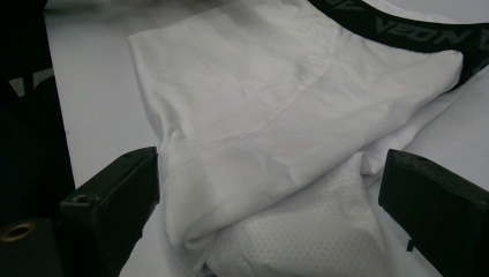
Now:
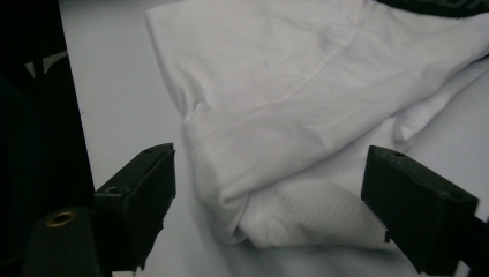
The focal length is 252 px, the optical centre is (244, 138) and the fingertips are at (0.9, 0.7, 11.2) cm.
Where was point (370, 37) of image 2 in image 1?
[345, 68]
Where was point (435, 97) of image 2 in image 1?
[404, 129]
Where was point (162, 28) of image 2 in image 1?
[143, 54]
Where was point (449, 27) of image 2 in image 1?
[417, 61]
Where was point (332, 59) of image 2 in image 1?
[307, 89]
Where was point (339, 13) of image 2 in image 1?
[316, 42]
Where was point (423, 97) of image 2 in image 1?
[391, 131]
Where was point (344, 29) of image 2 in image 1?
[320, 58]
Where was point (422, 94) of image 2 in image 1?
[389, 128]
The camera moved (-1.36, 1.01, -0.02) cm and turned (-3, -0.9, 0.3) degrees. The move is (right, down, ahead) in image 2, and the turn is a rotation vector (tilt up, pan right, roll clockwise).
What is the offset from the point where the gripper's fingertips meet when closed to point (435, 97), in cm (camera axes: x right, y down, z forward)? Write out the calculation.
In image 1: (404, 129)
Lens distortion: small
Without the rotation = (404, 129) rotated by (3, 0.9, -0.3) degrees = (410, 115)
Parallax in x = 410 - 435 = -25 px
Pixels from centre = 410 - 244 = 166 px
Depth = (focal length * move right - pixels from centre * move ahead) / parallax = (252 * (-1.36) - 166 * (-0.02)) / (-25) = (-342.72 - (-3.32)) / (-25) = -339.4 / (-25) = 13.6 cm
Right of the camera: about 10.5 cm
Down from the camera: about -2.2 cm
Offset = (right, down, depth) - fingertips = (10.5, -2.2, 13.6) - (0.9, 0.7, 11.2) = (9.6, -2.9, 2.4) cm
Would closing now pinch that exact spot? no
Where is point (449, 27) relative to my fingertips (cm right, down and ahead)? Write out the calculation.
In image 1: (417, 61)
Lens distortion: small
Without the rotation = (417, 61) rotated by (3, 0.9, -0.3) degrees = (426, 44)
Parallax in x = 426 - 449 = -23 px
Pixels from centre = 426 - 244 = 182 px
Depth = (focal length * move right - pixels from centre * move ahead) / parallax = (252 * (-1.36) - 182 * (-0.02)) / (-23) = (-342.72 - (-3.64)) / (-23) = -339.08 / (-23) = 14.7 cm
Right of the camera: about 12.1 cm
Down from the camera: about -6.6 cm
Offset = (right, down, depth) - fingertips = (12.1, -6.6, 14.7) - (0.9, 0.7, 11.2) = (11.2, -7.3, 3.5) cm
Would closing now pinch that exact spot? no
